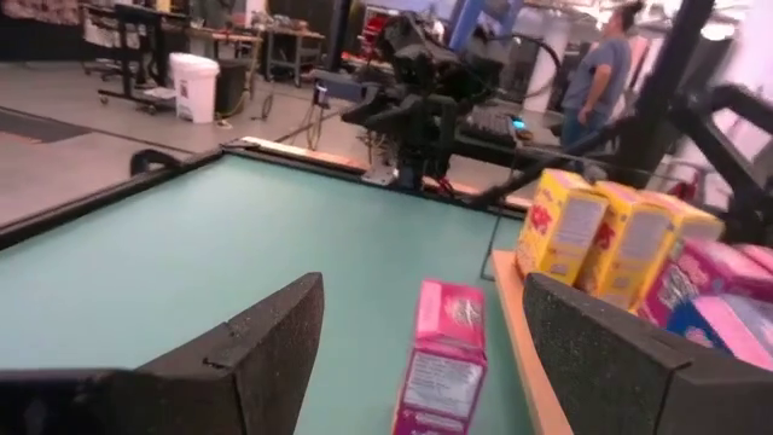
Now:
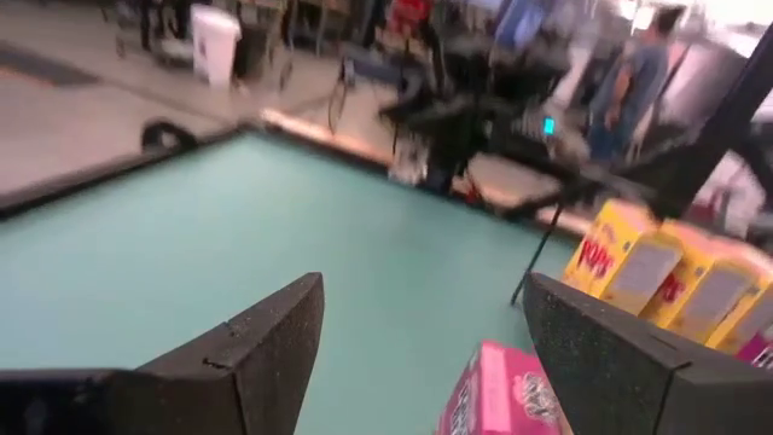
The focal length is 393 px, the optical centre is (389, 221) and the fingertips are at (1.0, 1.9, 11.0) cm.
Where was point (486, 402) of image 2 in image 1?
[420, 318]
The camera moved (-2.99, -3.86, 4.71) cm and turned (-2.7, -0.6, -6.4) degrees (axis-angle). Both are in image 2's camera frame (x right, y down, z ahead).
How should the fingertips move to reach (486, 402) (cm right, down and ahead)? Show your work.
Match in image 1: (420, 318)
Lens distortion: small
Corrected for the turn = (420, 318) rotated by (2.7, 0.6, 6.4) degrees = (414, 302)
Parallax in y = 302 − 402 = -100 px
Pixels from centre = 302 − 221 = 81 px
Depth = (focal length × move down − pixels from centre × move ahead) / parallax = (393 × (-3.86) − 81 × 4.71) / (-100) = (-1516.98 − 381.51) / (-100) = -1898.49 / (-100) = 19.0 cm
Right of the camera = (x − centre x) × depth / focal length = (486 − 389) × 19.0 / 393 = 4.7 cm
Down from the camera = (y − centre y) × depth / focal length = (402 − 221) × 19.0 / 393 = 8.8 cm
Offset = (right, down, depth) − fingertips = (4.7, 8.8, 19.0) − (1.0, 1.9, 11.0) = (3.7, 6.9, 8.0) cm
Between the fingers? no
